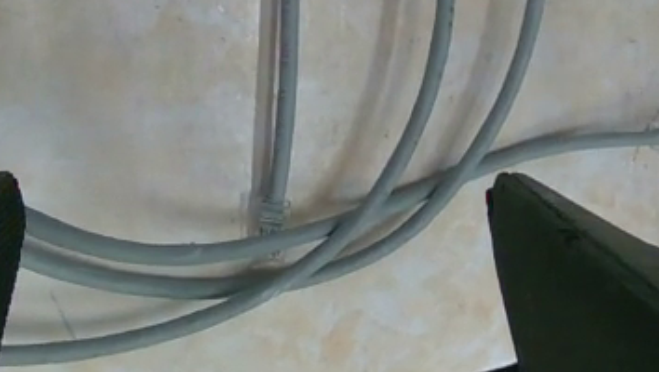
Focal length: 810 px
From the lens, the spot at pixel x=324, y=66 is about 29 centimeters away.
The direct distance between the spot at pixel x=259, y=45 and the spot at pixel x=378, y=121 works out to 6 centimeters.
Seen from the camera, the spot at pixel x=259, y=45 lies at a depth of 27 centimeters.
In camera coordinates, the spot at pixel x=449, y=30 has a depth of 28 centimeters.
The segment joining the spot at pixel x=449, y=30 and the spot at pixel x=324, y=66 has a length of 5 centimeters.
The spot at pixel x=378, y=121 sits 30 centimeters from the camera.
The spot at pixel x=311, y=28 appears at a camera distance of 28 centimeters.
